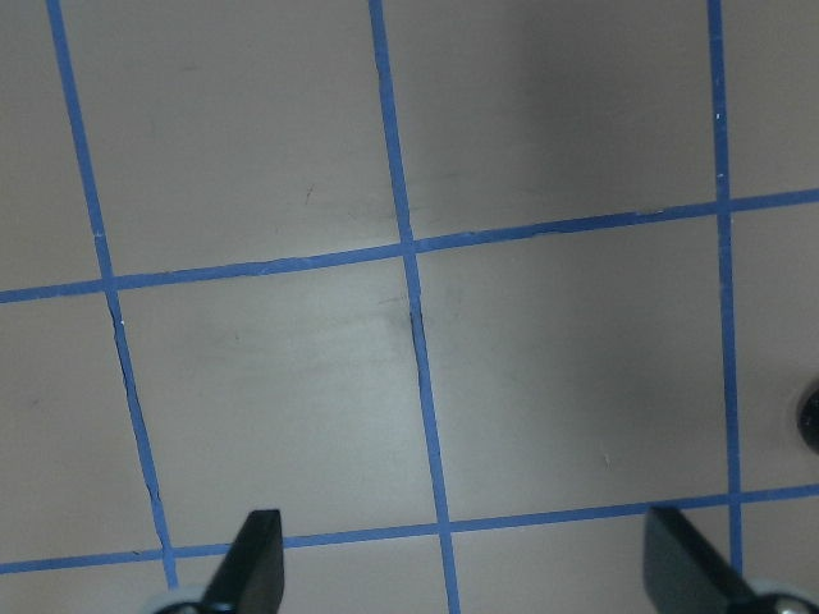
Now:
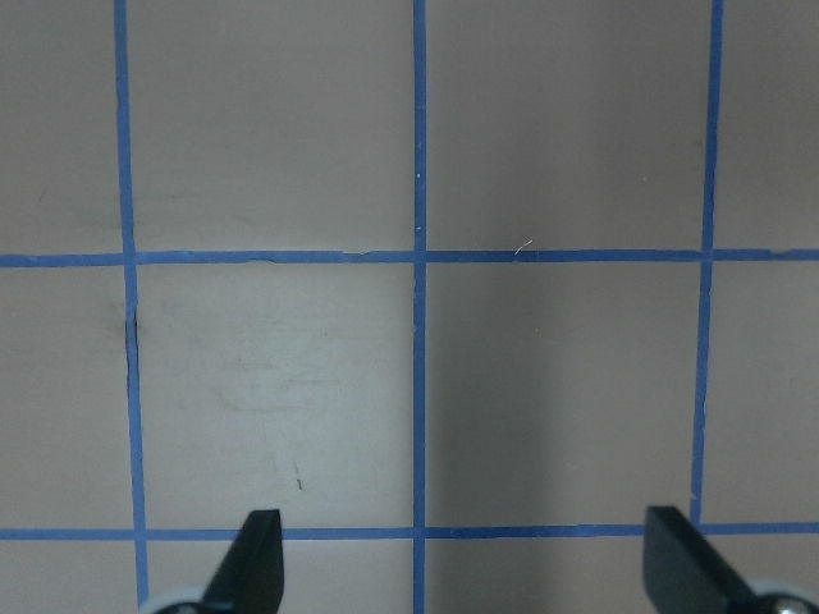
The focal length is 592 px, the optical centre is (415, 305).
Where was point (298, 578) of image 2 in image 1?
[608, 556]
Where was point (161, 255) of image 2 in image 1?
[441, 240]
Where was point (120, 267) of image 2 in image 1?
[400, 258]
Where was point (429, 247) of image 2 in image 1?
[733, 195]
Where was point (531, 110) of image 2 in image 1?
out of view
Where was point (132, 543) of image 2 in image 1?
[437, 536]
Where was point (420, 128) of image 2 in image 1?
[717, 62]
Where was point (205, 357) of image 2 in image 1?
[495, 342]
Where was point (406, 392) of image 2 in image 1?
[714, 355]
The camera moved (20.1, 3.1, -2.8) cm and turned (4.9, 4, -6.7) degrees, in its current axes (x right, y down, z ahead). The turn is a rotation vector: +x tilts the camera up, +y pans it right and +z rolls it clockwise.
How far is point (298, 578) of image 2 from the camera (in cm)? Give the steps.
In image 1: (608, 556)
Lens distortion: small
With the camera's turn undone = (608, 556) rotated by (-4.9, -4, 6.7) degrees = (536, 632)
Shift in x = 536 - 298 = 238 px
Pixels from centre = 536 - 415 = 121 px
Depth = (focal length * move right - pixels from centre * move ahead) / shift = (592 * 20.1 - 121 * (-2.8)) / 238 = (11899.2 - (-338.8)) / 238 = 12238 / 238 = 51.4 cm
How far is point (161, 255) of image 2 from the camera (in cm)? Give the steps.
In image 1: (441, 240)
Lens distortion: small
With the camera's turn undone = (441, 240) rotated by (-4.9, -4, 6.7) degrees = (404, 292)
Shift in x = 404 - 161 = 243 px
Pixels from centre = 404 - 415 = -11 px
Depth = (focal length * move right - pixels from centre * move ahead) / shift = (592 * 20.1 - (-11) * (-2.8)) / 243 = (11899.2 - 30.8) / 243 = 11868.4 / 243 = 48.8 cm
